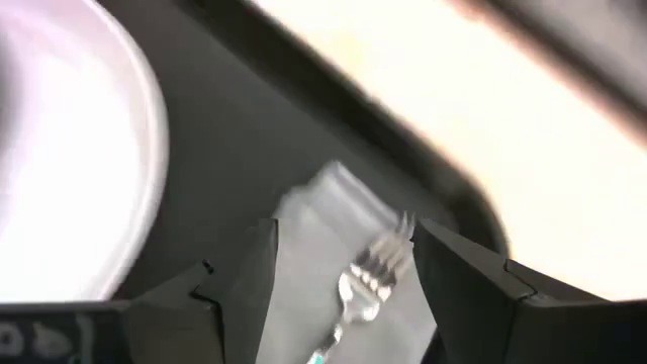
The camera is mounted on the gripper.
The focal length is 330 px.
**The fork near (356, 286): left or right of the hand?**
right

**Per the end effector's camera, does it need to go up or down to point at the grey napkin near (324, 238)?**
down

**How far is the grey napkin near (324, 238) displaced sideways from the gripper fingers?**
left: 9 mm

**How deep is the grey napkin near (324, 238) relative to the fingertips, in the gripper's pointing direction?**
roughly 79 mm

